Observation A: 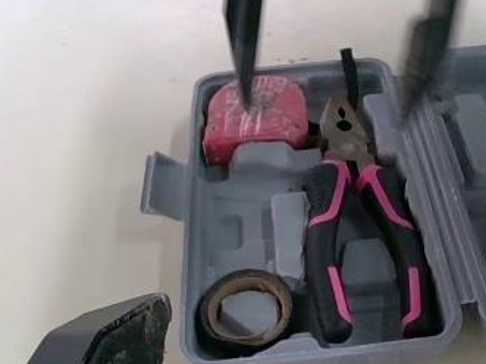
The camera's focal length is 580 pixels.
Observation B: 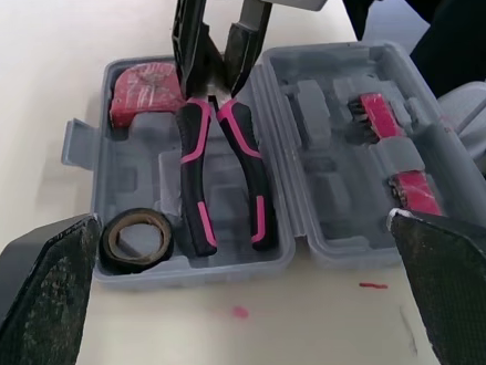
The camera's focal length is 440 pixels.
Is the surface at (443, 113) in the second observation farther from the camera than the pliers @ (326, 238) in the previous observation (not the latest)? yes
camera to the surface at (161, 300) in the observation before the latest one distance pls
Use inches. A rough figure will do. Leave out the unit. 4
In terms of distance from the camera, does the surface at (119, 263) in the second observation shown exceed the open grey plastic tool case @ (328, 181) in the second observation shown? no
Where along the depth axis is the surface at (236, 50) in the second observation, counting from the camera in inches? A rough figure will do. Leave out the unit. 11
